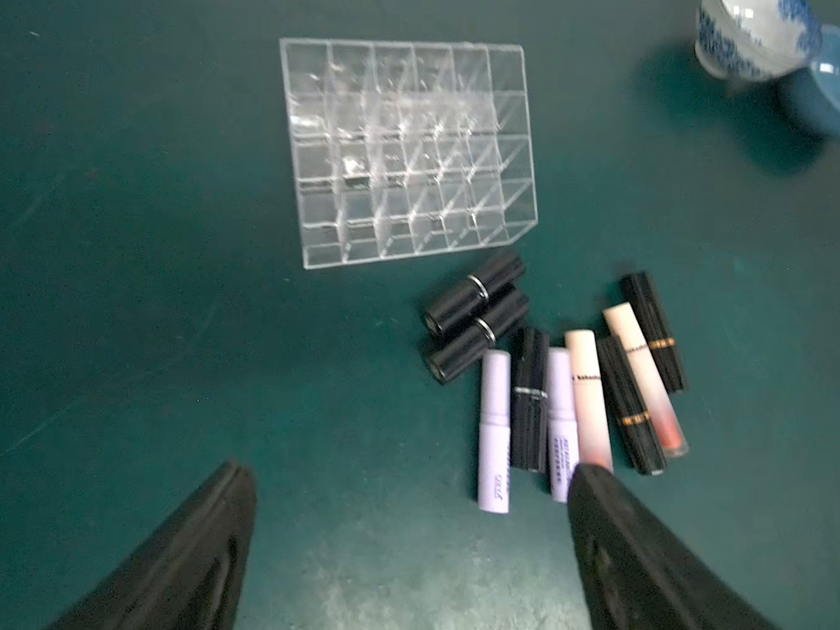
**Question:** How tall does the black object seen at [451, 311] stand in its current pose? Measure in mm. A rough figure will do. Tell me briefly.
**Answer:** The black object seen at [451, 311] stands 17 mm high.

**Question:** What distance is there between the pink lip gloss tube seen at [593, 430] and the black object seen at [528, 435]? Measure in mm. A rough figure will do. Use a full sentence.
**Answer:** The black object seen at [528, 435] lies at a distance from the pink lip gloss tube seen at [593, 430] of about 44 mm.

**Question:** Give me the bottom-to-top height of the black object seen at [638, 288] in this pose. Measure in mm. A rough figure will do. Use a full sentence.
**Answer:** In this pose, the height of the black object seen at [638, 288] is 15 mm.

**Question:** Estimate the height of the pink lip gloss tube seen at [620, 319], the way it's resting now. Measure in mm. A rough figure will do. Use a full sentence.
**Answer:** As it sits, the pink lip gloss tube seen at [620, 319] is 16 mm tall.

